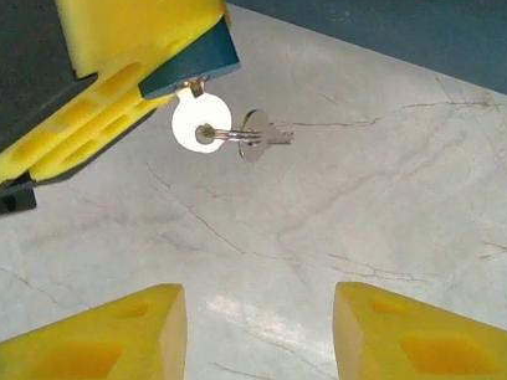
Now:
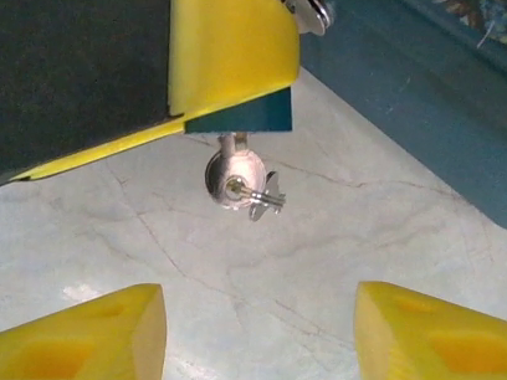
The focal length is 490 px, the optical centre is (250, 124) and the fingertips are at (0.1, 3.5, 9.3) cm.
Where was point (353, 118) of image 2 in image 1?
[343, 52]
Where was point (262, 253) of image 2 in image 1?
[304, 213]
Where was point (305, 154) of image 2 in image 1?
[315, 109]
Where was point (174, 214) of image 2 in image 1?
[218, 199]
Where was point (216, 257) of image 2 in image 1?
[265, 228]
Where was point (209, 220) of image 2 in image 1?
[249, 196]
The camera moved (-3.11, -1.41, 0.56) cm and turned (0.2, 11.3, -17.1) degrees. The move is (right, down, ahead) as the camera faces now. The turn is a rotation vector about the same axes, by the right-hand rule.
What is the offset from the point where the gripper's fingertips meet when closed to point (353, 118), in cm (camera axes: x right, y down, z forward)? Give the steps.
Same point in image 1: (343, 52)
Lens distortion: small
Corrected for the turn = (343, 52) rotated by (-0.2, -11.3, 17.1) degrees = (263, 71)
Shift in x = 263 - 353 = -90 px
Pixels from centre = 263 - 250 = 13 px
Depth = (focal length * move right - pixels from centre * move ahead) / shift = (490 * (-3.11) - 13 * 0.56) / (-90) = (-1523.9 - 7.28) / (-90) = -1531.18 / (-90) = 17.0 cm
Right of the camera = (x - centre x) * depth / focal length = (353 - 250) * 17.0 / 490 = 3.6 cm
Down from the camera = (y - centre y) * depth / focal length = (118 - 124) * 17.0 / 490 = -0.2 cm
Offset = (right, down, depth) - fingertips = (3.6, -0.2, 17.0) - (0.1, 3.5, 9.3) = (3.5, -3.7, 7.7) cm
Between the fingers? no
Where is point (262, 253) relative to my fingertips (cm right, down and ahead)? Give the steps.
Same point in image 1: (304, 213)
Lens distortion: small
Corrected for the turn = (304, 213) rotated by (-0.2, -11.3, 17.1) degrees = (179, 213)
Shift in x = 179 - 262 = -83 px
Pixels from centre = 179 - 250 = -71 px
Depth = (focal length * move right - pixels from centre * move ahead) / shift = (490 * (-3.11) - (-71) * 0.56) / (-83) = (-1523.9 - (-39.76)) / (-83) = -1484.14 / (-83) = 17.9 cm
Right of the camera = (x - centre x) * depth / focal length = (262 - 250) * 17.9 / 490 = 0.4 cm
Down from the camera = (y - centre y) * depth / focal length = (253 - 124) * 17.9 / 490 = 4.7 cm
Offset = (right, down, depth) - fingertips = (0.4, 4.7, 17.9) - (0.1, 3.5, 9.3) = (0.3, 1.2, 8.6) cm
Between the fingers? no
